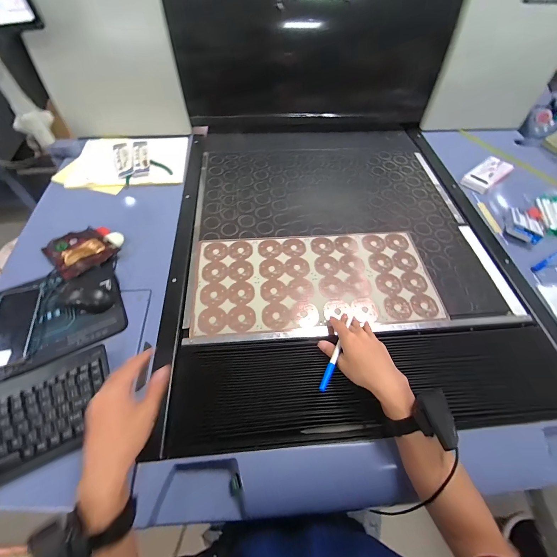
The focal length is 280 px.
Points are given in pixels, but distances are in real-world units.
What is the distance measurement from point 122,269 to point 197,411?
353 mm

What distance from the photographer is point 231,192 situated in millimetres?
770

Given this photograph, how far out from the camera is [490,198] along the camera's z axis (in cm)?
75.9

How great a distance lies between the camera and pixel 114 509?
30.6 centimetres

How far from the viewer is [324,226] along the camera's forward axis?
2.352 ft

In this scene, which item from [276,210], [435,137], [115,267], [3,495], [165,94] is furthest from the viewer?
[435,137]

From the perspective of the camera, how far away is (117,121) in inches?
35.12

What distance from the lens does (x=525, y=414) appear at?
49.5 centimetres

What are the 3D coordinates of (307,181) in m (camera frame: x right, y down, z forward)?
(0.085, -0.283, 0.819)

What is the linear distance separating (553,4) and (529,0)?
68 mm

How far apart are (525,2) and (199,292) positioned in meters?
1.109

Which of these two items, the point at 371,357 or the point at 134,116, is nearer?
the point at 371,357

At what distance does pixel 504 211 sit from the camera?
0.737m

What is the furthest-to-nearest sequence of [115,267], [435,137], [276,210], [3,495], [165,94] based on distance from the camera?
[435,137]
[165,94]
[276,210]
[115,267]
[3,495]

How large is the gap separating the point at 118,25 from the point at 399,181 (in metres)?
0.892

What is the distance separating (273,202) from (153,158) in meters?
0.388

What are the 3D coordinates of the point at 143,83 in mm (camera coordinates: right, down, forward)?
(-413, -596, 856)

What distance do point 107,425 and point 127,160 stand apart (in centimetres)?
74.9

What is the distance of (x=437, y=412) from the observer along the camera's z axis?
0.368m

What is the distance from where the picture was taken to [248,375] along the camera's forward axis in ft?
1.633

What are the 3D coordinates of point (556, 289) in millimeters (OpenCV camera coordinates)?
(602, 23, 607)

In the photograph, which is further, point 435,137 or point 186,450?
point 435,137
